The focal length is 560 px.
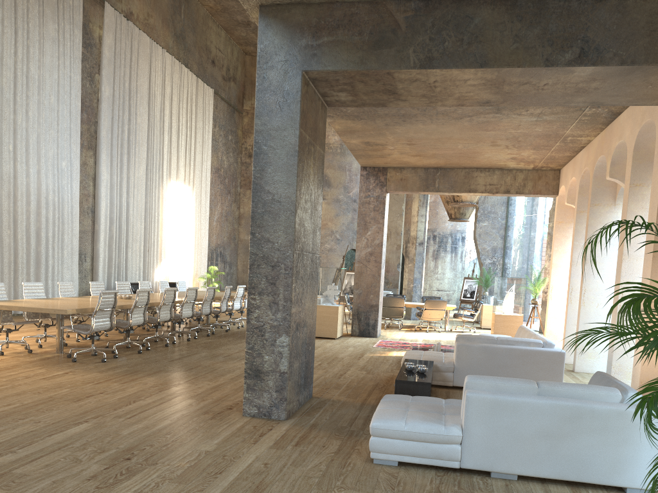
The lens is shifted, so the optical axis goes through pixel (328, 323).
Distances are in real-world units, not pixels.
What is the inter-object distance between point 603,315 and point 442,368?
3.67 meters

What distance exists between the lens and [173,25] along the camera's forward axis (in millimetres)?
19975

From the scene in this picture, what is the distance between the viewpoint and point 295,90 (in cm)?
518

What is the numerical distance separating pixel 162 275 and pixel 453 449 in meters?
17.6

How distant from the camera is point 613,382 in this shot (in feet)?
14.4

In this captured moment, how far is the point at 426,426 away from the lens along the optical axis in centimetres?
422

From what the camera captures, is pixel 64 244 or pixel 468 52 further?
pixel 64 244

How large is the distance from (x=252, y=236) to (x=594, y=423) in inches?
131

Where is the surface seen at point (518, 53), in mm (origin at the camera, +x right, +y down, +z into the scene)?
(1607, -2281, 4780)

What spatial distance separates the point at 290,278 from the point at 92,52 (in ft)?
46.0

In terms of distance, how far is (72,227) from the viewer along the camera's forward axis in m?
15.1

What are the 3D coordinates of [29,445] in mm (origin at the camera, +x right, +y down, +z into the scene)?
(-2291, 943, 4325)

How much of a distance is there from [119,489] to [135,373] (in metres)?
3.93

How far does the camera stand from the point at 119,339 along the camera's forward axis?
1048 centimetres

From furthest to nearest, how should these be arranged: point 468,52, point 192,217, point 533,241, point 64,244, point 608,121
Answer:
point 533,241
point 192,217
point 64,244
point 608,121
point 468,52

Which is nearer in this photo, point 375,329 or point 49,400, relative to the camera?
point 49,400

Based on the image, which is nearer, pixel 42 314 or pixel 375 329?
pixel 42 314

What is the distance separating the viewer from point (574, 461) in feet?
13.2

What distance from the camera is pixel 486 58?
483 centimetres

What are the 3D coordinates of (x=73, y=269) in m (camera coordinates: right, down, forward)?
(-6.92, -1.45, 15.29)

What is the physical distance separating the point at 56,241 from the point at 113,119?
4493 millimetres

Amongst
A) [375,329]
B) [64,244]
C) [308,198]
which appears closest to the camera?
[308,198]

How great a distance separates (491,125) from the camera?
8.78 m
